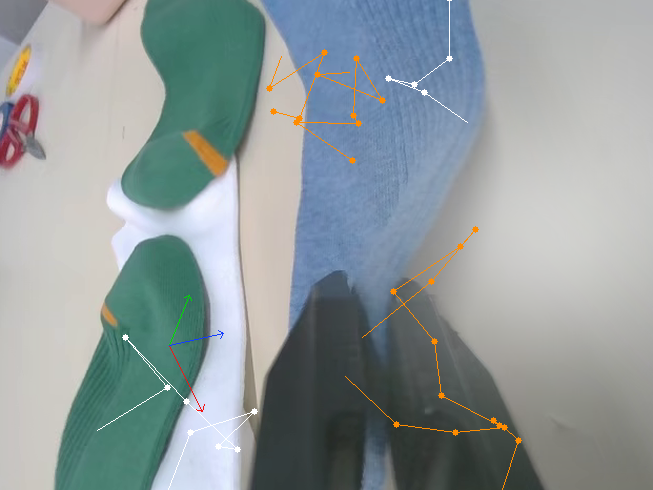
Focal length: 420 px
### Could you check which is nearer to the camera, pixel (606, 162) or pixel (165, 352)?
Pixel (606, 162)

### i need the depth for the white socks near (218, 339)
15.5 cm

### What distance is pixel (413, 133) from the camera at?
11.0 cm

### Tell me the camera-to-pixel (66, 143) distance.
36.3 cm

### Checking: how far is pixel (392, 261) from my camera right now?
9.2 cm

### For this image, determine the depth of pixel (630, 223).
8.5 cm

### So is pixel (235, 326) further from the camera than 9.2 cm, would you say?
Yes

